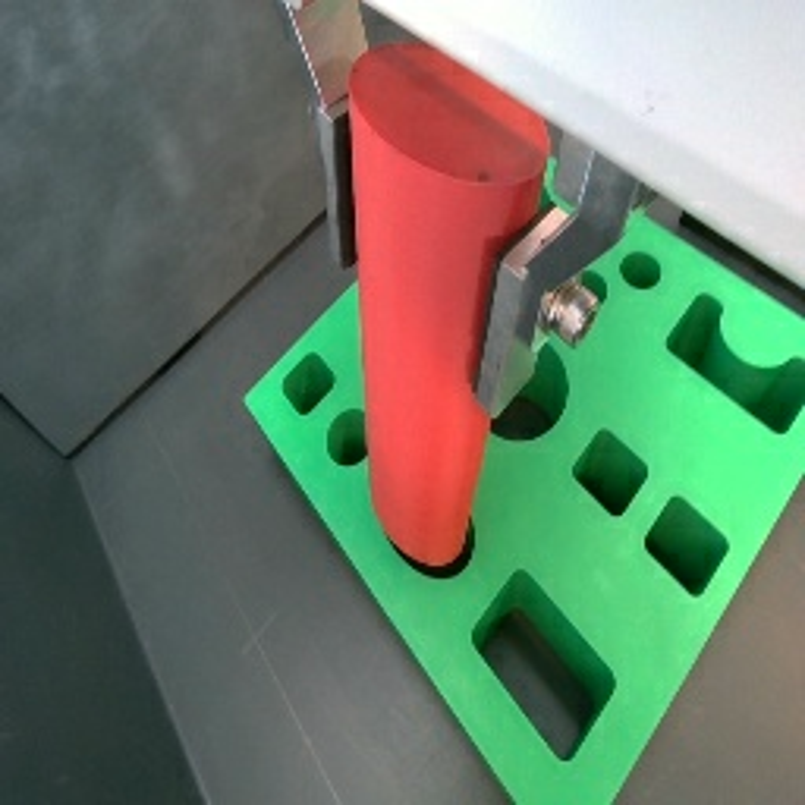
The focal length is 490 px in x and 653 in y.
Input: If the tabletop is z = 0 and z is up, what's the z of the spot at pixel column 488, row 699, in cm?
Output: 5 cm
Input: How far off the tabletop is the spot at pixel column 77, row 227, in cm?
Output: 7 cm
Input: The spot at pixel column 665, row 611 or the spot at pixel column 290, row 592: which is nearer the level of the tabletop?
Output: The spot at pixel column 290, row 592
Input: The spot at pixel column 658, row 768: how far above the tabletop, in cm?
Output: 0 cm
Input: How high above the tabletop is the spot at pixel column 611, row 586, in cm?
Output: 5 cm
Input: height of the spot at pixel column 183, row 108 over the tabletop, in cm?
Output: 8 cm
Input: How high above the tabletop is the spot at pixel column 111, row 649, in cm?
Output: 2 cm
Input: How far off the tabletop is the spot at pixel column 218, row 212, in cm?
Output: 4 cm
